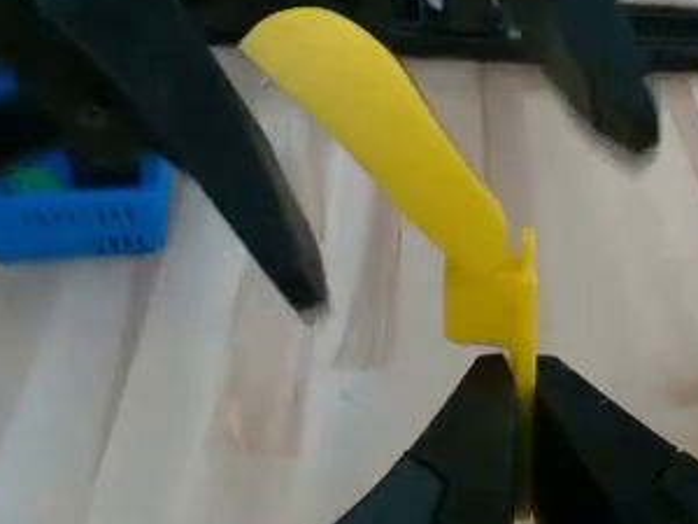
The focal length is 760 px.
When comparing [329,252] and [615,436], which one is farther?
[329,252]

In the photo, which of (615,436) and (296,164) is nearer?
(615,436)

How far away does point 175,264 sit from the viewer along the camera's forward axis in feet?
1.425

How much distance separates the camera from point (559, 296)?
16.28 inches

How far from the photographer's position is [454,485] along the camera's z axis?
0.221 ft

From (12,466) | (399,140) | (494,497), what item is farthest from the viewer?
(12,466)

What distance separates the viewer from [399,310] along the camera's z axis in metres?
0.410

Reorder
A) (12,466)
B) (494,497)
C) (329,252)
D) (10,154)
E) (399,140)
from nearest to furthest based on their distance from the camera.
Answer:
1. (494,497)
2. (399,140)
3. (10,154)
4. (12,466)
5. (329,252)

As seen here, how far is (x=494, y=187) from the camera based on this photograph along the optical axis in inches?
18.70

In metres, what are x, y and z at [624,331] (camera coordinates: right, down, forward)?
(0.151, 0.038, 0.396)

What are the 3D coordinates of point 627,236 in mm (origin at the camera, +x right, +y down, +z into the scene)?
(171, -16, 445)

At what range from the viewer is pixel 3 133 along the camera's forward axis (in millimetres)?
158

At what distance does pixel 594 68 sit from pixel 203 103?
0.048 m

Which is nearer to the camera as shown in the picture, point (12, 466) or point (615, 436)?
point (615, 436)

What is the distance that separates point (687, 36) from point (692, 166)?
148mm

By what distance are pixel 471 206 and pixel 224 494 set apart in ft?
0.919

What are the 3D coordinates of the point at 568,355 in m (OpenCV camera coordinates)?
(0.117, 0.049, 0.388)

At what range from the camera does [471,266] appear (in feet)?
0.320

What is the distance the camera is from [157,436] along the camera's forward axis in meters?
0.363

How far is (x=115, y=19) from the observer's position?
0.337 ft

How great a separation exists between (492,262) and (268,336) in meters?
0.312

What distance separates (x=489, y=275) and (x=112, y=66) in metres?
0.054

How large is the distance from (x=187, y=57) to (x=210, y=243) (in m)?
0.351
